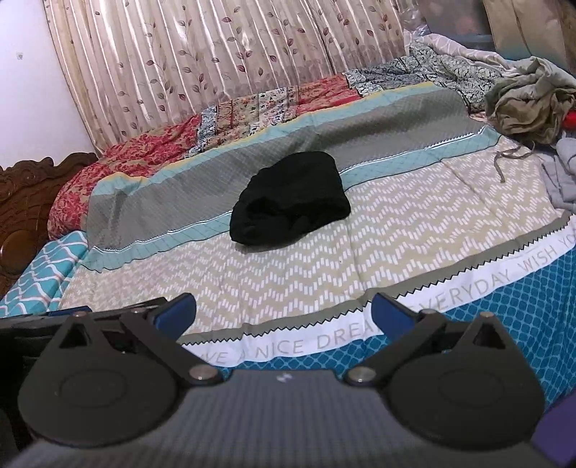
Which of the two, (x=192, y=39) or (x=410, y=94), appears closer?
(x=410, y=94)

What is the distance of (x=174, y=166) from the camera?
2.755 ft

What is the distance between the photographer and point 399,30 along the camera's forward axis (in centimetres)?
102.8

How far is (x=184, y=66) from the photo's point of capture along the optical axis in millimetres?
1130

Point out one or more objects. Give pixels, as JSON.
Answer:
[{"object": "carved wooden headboard", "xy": [25, 202]}]

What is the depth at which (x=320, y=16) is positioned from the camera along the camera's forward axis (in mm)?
1030

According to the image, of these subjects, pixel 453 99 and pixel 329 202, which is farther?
pixel 453 99

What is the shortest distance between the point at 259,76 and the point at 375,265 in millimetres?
1248

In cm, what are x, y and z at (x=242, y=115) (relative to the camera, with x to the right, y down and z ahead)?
(-16.7, -46.3, 102.8)

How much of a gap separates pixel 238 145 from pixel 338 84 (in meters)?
0.58

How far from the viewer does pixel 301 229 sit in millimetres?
442

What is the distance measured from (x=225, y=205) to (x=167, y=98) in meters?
0.97

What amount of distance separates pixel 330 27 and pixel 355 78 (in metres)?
0.39

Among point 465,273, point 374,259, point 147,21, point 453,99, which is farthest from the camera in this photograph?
point 147,21

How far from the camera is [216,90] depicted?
122.3cm

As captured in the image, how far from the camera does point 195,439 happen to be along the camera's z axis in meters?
0.04

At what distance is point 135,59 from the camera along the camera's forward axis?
1.08 metres

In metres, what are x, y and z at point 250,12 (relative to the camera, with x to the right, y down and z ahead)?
(-0.163, -1.077, 1.008)
